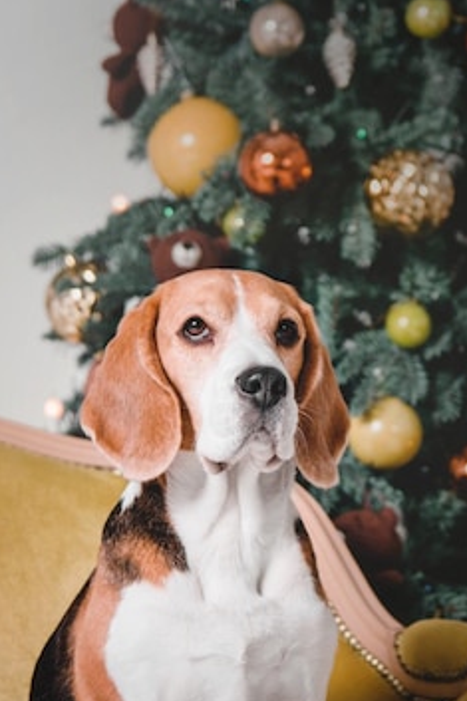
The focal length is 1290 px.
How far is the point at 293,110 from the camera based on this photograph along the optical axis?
2.90m

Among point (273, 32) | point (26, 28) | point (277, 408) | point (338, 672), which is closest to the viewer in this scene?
point (277, 408)

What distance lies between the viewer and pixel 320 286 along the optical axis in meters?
2.87

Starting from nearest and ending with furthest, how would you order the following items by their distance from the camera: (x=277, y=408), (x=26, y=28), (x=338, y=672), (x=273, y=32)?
(x=277, y=408)
(x=338, y=672)
(x=273, y=32)
(x=26, y=28)

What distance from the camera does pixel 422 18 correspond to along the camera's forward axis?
113 inches

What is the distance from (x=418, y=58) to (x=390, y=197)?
0.40 m

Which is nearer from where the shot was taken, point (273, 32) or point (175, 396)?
point (175, 396)

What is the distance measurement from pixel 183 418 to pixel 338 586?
0.70m

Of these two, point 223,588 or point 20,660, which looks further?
point 20,660

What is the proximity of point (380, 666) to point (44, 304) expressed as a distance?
158 cm

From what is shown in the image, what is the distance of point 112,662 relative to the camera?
5.39ft

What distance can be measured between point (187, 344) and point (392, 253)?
1.45 meters

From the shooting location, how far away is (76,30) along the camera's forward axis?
12.2 feet

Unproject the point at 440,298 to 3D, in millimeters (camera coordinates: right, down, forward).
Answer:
(480, -120, 2977)

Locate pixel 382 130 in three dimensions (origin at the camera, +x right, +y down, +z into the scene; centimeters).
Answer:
(33, -49, 288)

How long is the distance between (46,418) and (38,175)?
0.68 meters

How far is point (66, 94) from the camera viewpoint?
12.1ft

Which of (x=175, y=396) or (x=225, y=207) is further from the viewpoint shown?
(x=225, y=207)

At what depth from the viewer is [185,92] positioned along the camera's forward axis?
3.02 m

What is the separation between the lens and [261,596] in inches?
66.0

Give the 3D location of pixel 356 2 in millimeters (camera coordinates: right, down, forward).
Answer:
(292, -820, 3066)

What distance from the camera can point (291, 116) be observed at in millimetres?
2865

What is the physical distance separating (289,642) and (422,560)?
1397 millimetres
